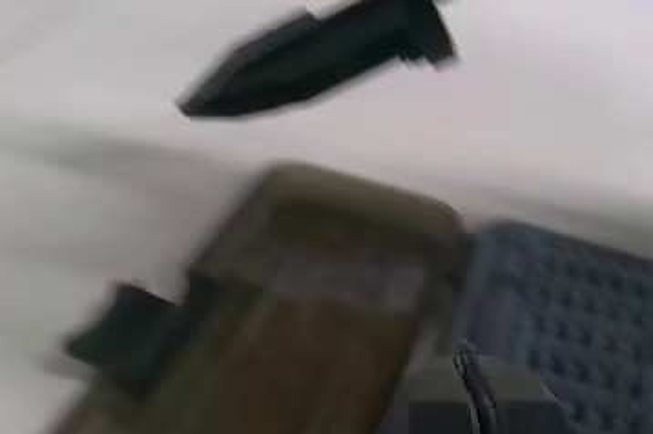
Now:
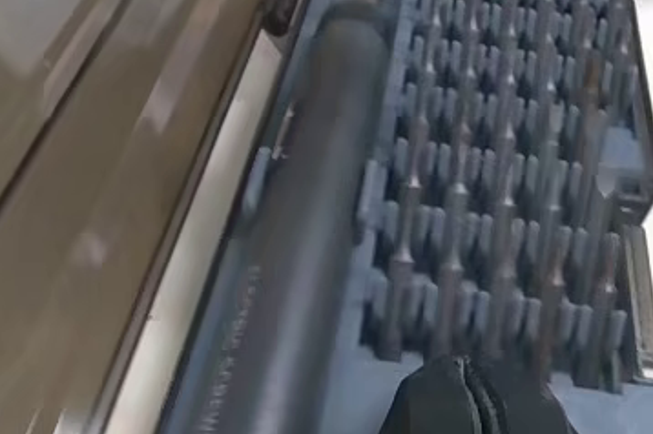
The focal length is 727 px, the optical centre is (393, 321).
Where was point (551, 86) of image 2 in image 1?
hidden
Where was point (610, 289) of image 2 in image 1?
out of view
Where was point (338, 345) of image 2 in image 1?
out of view
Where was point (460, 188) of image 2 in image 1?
out of view
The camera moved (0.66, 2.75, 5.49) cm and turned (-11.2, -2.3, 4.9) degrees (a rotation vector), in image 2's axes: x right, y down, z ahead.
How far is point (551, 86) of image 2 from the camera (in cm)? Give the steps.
In image 1: hidden, so can't triangulate
Estimated depth ≈ 14.9 cm
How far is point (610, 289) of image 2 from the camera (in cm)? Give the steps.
In image 1: out of view, so can't triangulate
Estimated depth ≈ 11.6 cm
